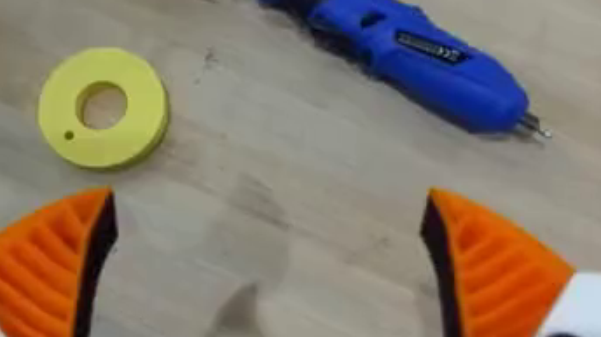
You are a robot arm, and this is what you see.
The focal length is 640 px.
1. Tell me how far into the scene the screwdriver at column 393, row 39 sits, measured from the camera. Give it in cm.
43.2 cm
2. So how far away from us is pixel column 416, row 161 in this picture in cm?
45.4 cm
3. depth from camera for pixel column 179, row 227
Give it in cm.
43.5 cm
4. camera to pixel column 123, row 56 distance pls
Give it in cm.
44.9 cm
